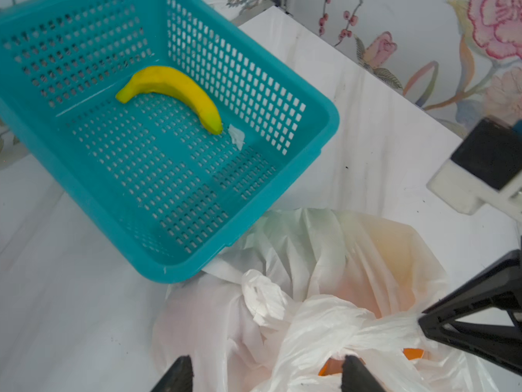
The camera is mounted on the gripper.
Is the teal basket @ column 167, row 186 over to the left of my hand? yes
In the wrist camera's frame, what's the left/right, up/down and forward/back translation from the yellow banana @ column 160, row 79 to the teal basket @ column 167, row 186? (in cm) right 2.3 cm, down 14.9 cm, back 2.9 cm
